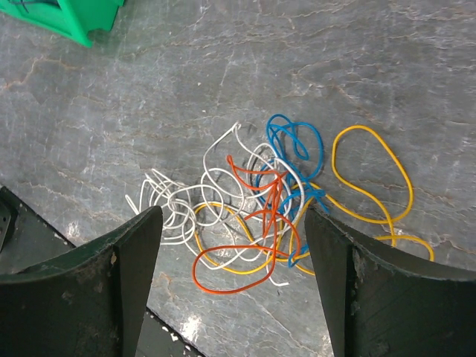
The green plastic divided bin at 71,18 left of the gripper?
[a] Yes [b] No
a
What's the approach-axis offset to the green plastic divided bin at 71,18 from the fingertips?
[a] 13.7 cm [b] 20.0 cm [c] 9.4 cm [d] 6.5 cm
b
